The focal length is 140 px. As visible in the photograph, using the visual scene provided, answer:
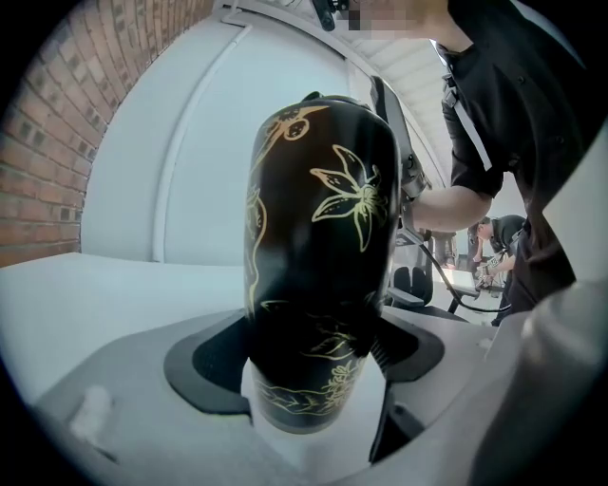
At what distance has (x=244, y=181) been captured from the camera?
0.536 meters

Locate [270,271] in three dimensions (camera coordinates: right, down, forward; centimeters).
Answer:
(-1.7, 1.6, 6.8)

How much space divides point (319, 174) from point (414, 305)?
717 mm

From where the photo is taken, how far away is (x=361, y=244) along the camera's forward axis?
6.5cm

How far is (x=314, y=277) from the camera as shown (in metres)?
0.064

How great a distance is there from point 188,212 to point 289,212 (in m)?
0.571

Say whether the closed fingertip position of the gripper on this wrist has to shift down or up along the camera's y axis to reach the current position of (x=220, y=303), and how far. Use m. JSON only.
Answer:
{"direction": "down", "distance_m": 0.079}

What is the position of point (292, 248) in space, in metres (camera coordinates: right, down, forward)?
(-0.006, 0.004, 0.065)

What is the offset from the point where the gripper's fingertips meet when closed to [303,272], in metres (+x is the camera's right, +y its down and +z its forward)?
(-0.009, -0.038, -0.046)

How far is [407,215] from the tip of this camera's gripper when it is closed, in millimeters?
138

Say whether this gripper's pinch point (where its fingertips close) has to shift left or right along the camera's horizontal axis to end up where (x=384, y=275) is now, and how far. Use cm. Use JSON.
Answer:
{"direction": "right", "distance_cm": 3.7}

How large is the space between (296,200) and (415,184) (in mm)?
156

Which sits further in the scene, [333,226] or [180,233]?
[180,233]

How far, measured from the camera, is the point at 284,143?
6.3 cm

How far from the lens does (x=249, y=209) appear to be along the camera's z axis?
0.076 m

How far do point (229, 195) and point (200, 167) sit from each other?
0.521 ft

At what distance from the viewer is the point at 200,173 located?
446 millimetres

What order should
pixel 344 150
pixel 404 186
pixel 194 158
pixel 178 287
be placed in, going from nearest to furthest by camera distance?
pixel 344 150 → pixel 404 186 → pixel 178 287 → pixel 194 158

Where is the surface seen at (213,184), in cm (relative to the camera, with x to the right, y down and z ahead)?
(-35.5, -21.0, 47.5)

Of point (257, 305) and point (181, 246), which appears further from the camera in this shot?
point (181, 246)

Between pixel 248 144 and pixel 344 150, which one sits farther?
pixel 248 144

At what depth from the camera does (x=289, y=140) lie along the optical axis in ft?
0.205

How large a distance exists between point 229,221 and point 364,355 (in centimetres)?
57.4

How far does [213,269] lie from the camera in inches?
16.92

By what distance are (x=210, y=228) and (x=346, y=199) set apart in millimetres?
566

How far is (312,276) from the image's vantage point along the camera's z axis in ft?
0.209

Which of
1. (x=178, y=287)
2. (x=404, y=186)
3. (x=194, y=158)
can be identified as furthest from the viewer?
(x=194, y=158)
